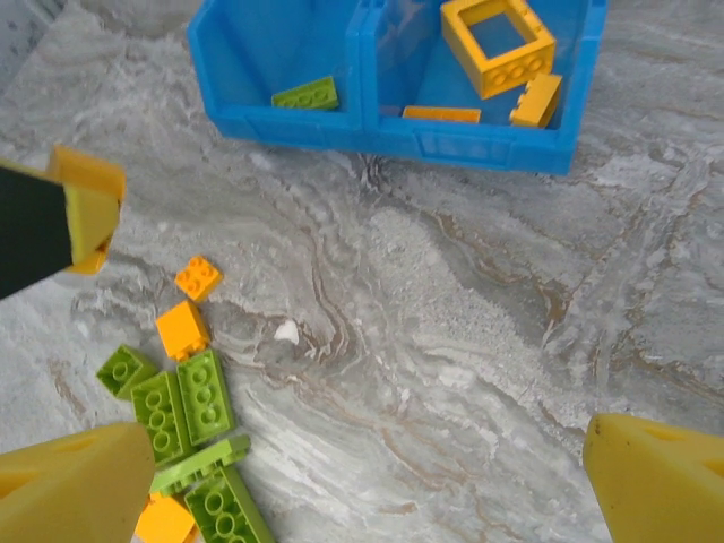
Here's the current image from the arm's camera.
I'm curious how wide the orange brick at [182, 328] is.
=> Somewhere near 36 mm.
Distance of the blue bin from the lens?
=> Looks like 318 mm.
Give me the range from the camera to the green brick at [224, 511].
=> Its depth is about 287 mm.
